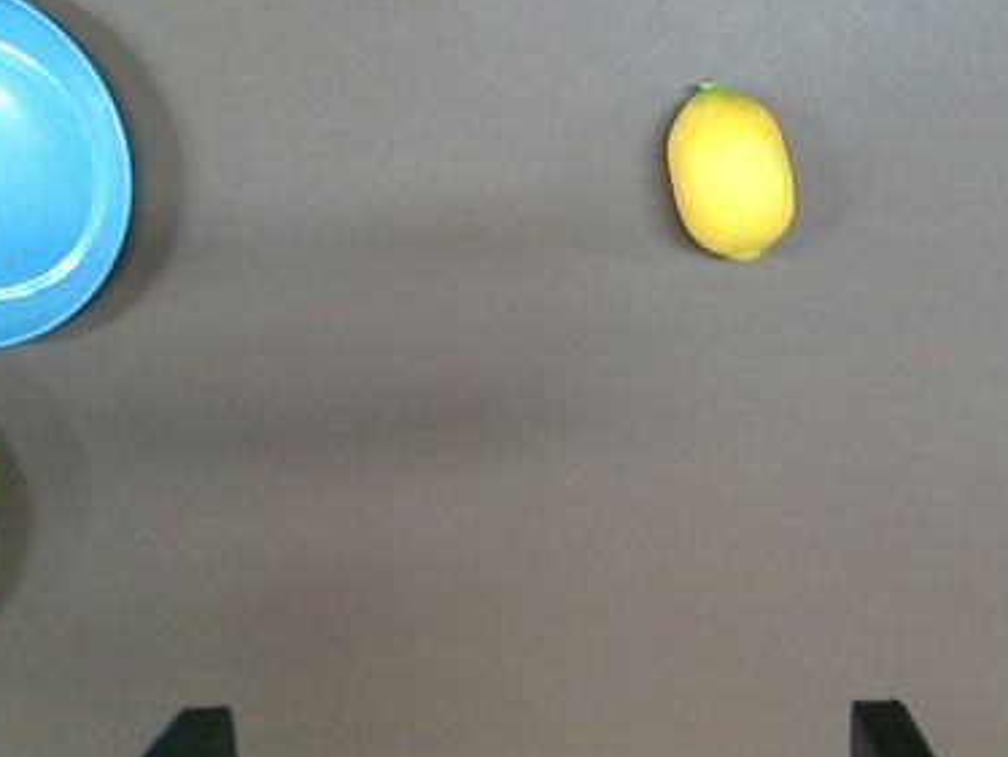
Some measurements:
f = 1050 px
Could a parallel gripper set to 4in close around the lemon? Write 1 for yes and 0 for no. -> 1
Quick question, how long is the lemon in inches? Just the number. -> 3.7
depth from camera for the lemon
Answer in inches. Just the number. -> 20.2
